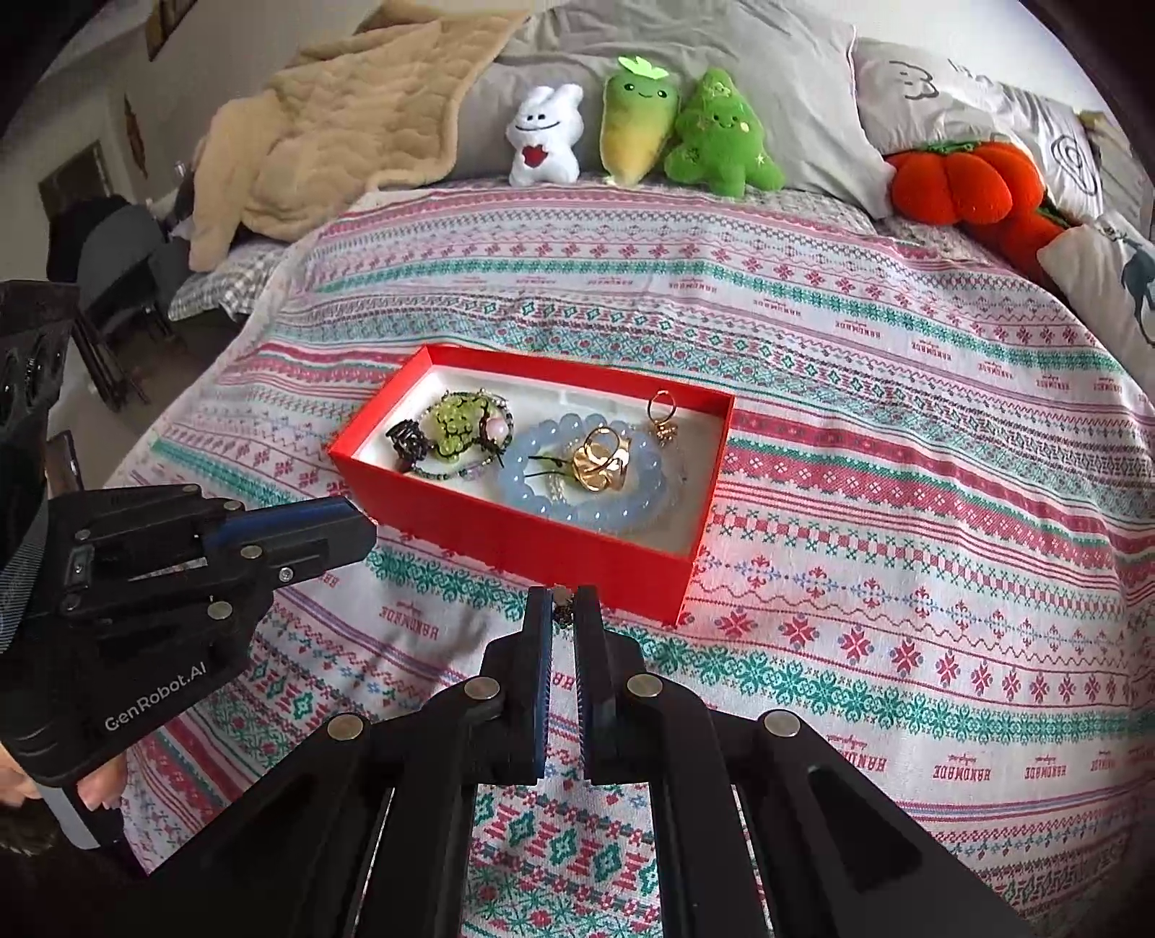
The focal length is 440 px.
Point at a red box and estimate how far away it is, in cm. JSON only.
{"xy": [635, 578], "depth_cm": 16.5}
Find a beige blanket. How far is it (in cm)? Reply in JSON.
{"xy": [359, 135], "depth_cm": 63.0}
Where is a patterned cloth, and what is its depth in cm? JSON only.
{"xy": [924, 568], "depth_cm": 16.6}
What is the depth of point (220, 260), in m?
0.80
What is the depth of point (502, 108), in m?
0.55
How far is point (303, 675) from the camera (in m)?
0.18
